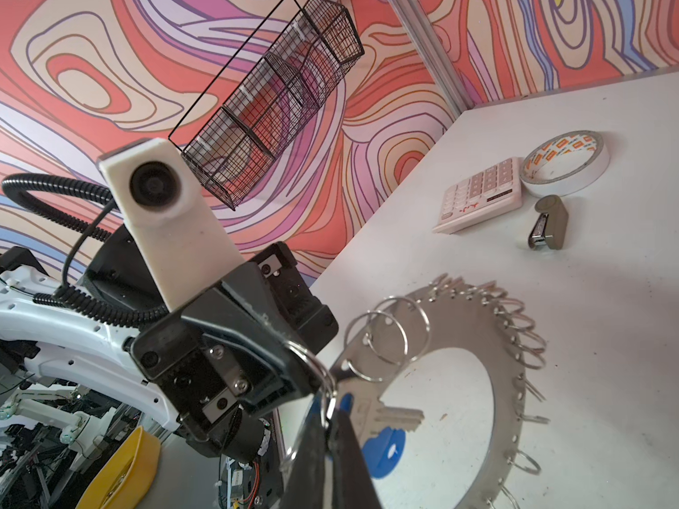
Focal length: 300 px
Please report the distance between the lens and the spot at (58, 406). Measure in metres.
1.04 metres
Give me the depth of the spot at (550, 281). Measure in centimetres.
34 centimetres
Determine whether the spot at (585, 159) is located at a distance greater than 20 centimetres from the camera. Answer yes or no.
Yes
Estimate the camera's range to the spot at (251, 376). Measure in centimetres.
15 centimetres
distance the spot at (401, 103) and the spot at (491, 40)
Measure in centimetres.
20 centimetres
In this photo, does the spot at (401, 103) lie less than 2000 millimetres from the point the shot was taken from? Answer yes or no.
Yes
